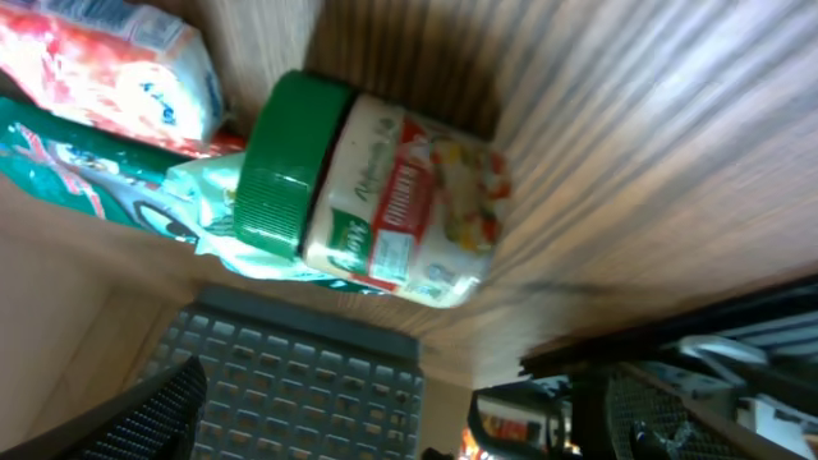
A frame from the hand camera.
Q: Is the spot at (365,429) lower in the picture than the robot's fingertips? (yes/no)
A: yes
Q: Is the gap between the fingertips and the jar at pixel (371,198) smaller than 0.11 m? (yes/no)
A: yes
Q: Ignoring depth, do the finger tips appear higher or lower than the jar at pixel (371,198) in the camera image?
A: lower
